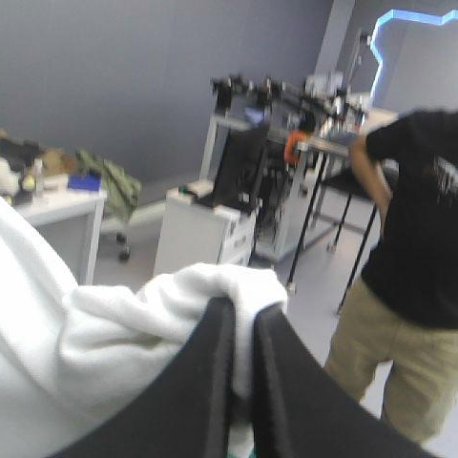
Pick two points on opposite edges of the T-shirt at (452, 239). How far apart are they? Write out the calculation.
Physical span: about 50.4 cm
Edges: (449, 327), (457, 113)
Apparent span = sqrt((457 - 449)^2 + (327 - 113)^2) = 214 px
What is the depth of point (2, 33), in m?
2.37
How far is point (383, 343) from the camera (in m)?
1.26
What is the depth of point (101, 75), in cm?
299.5
